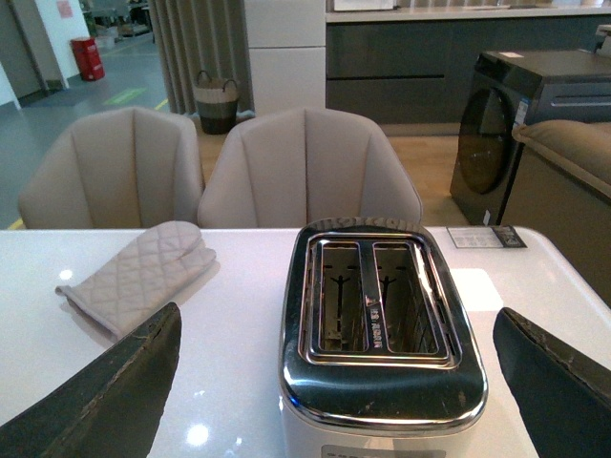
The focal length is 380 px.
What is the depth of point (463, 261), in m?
0.67
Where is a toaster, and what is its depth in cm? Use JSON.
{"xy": [382, 383], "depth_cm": 25.5}
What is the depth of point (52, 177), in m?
0.91
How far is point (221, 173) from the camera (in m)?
0.83
